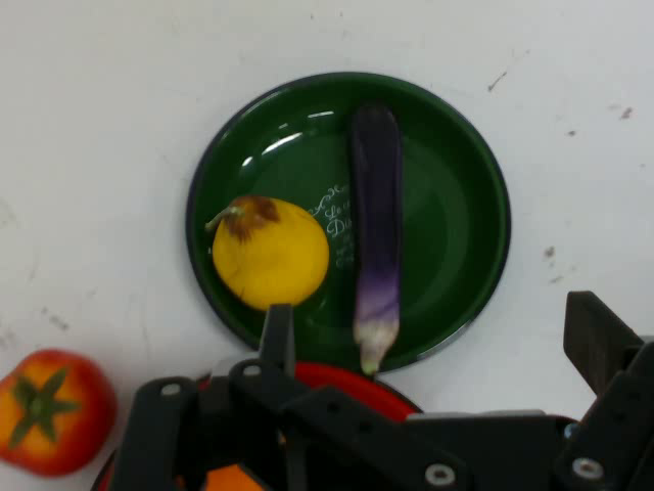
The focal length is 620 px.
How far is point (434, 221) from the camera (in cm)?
44.6
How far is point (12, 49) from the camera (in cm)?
51.3
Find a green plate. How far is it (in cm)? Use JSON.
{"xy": [460, 224], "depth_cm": 44.2}
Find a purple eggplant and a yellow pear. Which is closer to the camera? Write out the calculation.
Purple eggplant: pixel (376, 236), depth ≈ 40.9 cm
Yellow pear: pixel (271, 254), depth ≈ 36.9 cm
Depths: 36.9 < 40.9
Closer: yellow pear
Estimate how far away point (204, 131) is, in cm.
48.1
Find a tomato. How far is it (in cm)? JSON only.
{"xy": [49, 409], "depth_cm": 35.1}
